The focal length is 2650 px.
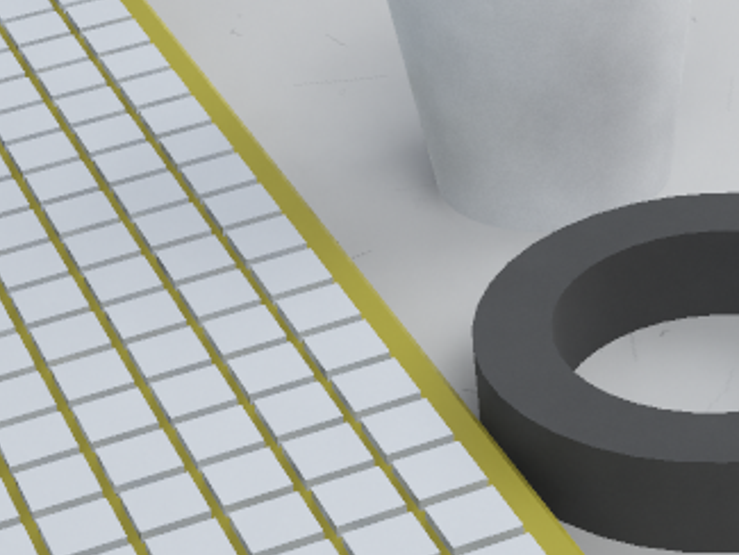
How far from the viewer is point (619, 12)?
2.140 feet

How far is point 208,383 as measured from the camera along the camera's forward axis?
0.616 metres

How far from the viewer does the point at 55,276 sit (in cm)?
66.6

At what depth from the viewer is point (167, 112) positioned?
733mm

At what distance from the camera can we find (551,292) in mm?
621

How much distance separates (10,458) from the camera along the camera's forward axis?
0.598 m

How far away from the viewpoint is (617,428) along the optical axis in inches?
22.49
